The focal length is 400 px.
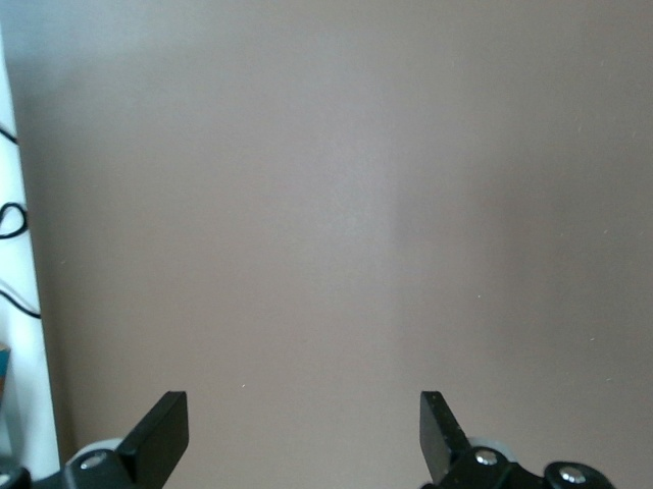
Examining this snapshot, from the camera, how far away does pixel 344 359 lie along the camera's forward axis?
0.429 m

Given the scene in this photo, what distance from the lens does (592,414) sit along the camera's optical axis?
380 mm

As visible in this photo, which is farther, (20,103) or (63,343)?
(63,343)

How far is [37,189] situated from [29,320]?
17.1 cm

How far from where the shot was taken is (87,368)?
1.677 ft

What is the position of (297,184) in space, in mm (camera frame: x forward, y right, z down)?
(413, -34, -67)

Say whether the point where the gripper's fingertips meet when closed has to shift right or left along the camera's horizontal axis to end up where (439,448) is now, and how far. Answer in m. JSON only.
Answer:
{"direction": "right", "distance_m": 0.044}

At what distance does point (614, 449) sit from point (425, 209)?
296 millimetres

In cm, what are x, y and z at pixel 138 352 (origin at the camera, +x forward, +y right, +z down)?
(48.9, -23.8, 13.0)

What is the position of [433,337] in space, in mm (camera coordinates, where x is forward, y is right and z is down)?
(404, 106, 91)

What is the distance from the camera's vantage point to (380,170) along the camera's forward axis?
392mm

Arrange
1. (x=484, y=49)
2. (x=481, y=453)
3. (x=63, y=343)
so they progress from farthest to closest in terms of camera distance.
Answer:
1. (x=63, y=343)
2. (x=484, y=49)
3. (x=481, y=453)

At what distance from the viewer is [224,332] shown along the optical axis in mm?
457

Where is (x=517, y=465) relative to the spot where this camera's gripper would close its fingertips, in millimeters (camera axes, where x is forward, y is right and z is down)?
(-60, 60, -5)

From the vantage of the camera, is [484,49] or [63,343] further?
[63,343]

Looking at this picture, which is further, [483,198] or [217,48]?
[217,48]

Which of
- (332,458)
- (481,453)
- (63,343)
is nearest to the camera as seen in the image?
(481,453)

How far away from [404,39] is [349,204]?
0.164 m

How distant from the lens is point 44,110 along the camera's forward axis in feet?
1.544

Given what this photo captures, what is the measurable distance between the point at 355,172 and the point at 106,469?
0.336 m

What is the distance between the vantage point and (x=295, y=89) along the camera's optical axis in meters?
0.399

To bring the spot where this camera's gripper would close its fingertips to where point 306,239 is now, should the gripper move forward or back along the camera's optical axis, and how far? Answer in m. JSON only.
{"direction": "forward", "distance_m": 0.255}

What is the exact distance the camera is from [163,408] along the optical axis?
0.441 ft

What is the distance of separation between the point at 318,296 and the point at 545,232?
23.1cm

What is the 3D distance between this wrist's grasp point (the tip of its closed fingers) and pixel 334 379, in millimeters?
283

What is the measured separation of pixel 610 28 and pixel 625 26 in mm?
11

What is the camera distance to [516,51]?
35.0cm
